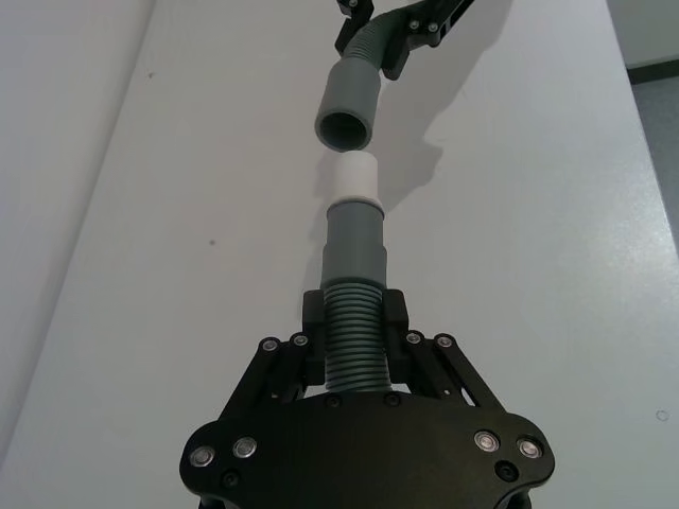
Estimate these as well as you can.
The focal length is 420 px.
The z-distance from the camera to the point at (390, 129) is 31.2 cm.
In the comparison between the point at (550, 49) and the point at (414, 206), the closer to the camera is the point at (414, 206).
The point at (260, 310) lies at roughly 25.7 cm from the camera.
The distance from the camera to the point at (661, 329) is 20.4 cm.
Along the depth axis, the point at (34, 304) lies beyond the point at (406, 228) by 4.5 cm.
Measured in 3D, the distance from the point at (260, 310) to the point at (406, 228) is 10.5 cm.
